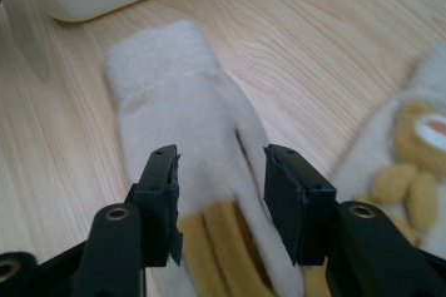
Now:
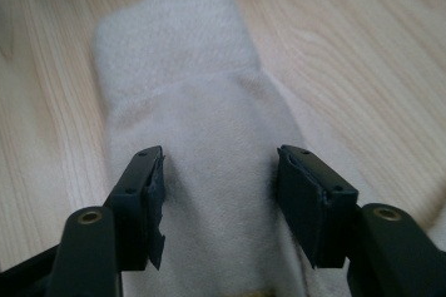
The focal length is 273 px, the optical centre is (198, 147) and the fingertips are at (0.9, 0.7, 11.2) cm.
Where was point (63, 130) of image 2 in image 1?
[86, 123]
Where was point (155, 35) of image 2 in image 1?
[146, 53]
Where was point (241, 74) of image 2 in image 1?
[205, 70]
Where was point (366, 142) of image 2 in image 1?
[301, 109]
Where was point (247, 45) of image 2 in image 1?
[208, 53]
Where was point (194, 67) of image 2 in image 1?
[174, 69]
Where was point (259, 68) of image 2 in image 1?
[219, 67]
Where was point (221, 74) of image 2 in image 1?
[192, 72]
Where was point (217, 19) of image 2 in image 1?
[187, 39]
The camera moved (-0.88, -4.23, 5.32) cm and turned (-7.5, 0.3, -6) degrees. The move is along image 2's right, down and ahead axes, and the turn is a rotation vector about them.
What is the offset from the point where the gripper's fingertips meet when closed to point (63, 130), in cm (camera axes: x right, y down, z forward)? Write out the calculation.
Same point in image 1: (86, 123)
Lens distortion: small
Without the rotation = (86, 123) rotated by (7.5, -0.3, 6) degrees = (87, 74)
Parallax in y = 74 - 130 = -56 px
Pixels from centre = 74 - 147 = -73 px
Depth = (focal length * move down - pixels from centre * move ahead) / parallax = (273 * (-4.23) - (-73) * 5.32) / (-56) = (-1154.79 - (-388.36)) / (-56) = -766.43 / (-56) = 13.7 cm
Right of the camera = (x - centre x) * depth / focal length = (63 - 198) * 13.7 / 273 = -6.8 cm
Down from the camera = (y - centre y) * depth / focal length = (130 - 147) * 13.7 / 273 = -0.9 cm
From the fingertips = (right, down, depth) - fingertips = (-6.8, -0.9, 13.7) - (0.9, 0.7, 11.2) = (-7.7, -1.6, 2.5) cm
Between the fingers? no
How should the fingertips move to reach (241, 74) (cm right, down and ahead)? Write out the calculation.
Same point in image 1: (205, 70)
Lens distortion: small
Without the rotation = (205, 70) rotated by (7.5, -0.3, 6) degrees = (214, 31)
Parallax in y = 31 - 74 = -43 px
Pixels from centre = 31 - 147 = -116 px
Depth = (focal length * move down - pixels from centre * move ahead) / parallax = (273 * (-4.23) - (-116) * 5.32) / (-43) = (-1154.79 - (-617.12)) / (-43) = -537.67 / (-43) = 12.5 cm
Right of the camera = (x - centre x) * depth / focal length = (241 - 198) * 12.5 / 273 = 2.0 cm
Down from the camera = (y - centre y) * depth / focal length = (74 - 147) * 12.5 / 273 = -3.3 cm
From the fingertips = (right, down, depth) - fingertips = (2.0, -3.3, 12.5) - (0.9, 0.7, 11.2) = (1.1, -4.0, 1.3) cm
Between the fingers? no
